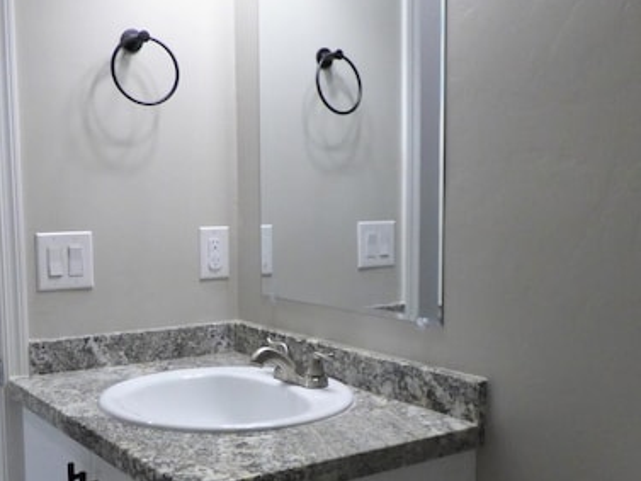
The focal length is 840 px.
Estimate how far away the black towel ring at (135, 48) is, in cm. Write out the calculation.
Endpoints: (144, 29), (144, 108)
Actual span ≈ 16.3 cm
Span in pixels = 108 - 29 = 79 px
Depth = focal length · actual span / span in pixels = 840 · 16.3 / 79 = 173.3 cm
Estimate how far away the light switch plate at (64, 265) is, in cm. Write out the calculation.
Endpoints: (64, 231), (64, 291)
Actual span ≈ 12.2 cm
Span in pixels = 291 - 231 = 60 px
Depth = focal length · actual span / span in pixels = 840 · 12.2 / 60 = 170.8 cm
